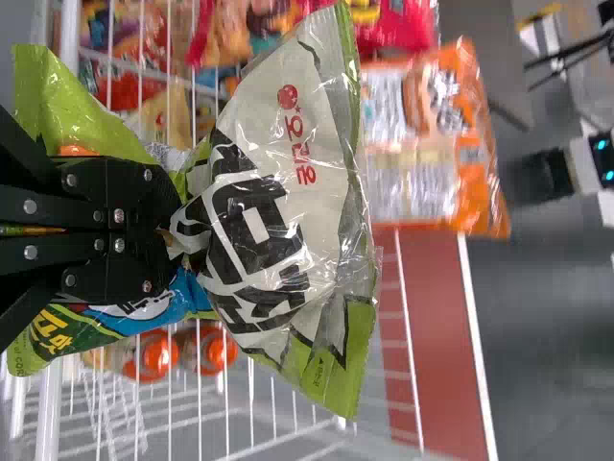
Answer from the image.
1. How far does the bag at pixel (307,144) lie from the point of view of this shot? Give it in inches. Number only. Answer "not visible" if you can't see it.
6
